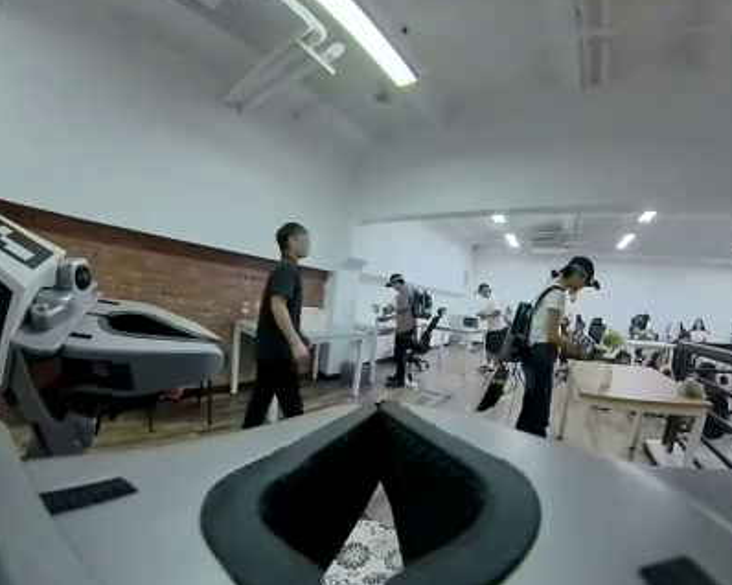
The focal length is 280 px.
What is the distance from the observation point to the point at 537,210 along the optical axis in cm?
229.6

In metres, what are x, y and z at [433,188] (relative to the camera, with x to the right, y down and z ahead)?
(0.751, -1.161, 2.906)

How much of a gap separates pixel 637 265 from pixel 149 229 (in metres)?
7.643

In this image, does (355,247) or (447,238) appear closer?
(355,247)

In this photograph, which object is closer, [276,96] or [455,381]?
[276,96]

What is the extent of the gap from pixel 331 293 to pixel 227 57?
2895 mm

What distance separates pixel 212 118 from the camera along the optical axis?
2.082 metres

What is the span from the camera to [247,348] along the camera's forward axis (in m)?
2.863

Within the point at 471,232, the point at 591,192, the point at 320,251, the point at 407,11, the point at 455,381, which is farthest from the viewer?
the point at 471,232

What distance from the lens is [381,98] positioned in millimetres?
2069

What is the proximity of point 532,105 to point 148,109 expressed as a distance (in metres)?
3.570

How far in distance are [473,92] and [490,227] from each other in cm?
313.2

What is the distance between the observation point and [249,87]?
6.155ft

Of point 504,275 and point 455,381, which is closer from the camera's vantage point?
point 455,381

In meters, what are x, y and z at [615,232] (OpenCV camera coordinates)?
(4.734, -1.037, 4.061)

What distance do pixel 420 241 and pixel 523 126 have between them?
3175 millimetres

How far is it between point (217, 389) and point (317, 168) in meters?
2.690

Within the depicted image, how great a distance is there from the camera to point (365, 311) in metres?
4.384

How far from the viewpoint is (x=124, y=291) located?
6.155 ft

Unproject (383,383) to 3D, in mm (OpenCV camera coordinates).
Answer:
(232, 1247, 3726)

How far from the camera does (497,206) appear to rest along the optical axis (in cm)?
247.4

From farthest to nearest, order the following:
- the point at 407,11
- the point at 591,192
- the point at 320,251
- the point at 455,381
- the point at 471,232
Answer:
the point at 471,232, the point at 455,381, the point at 320,251, the point at 591,192, the point at 407,11

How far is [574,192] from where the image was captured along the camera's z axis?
2.018 metres
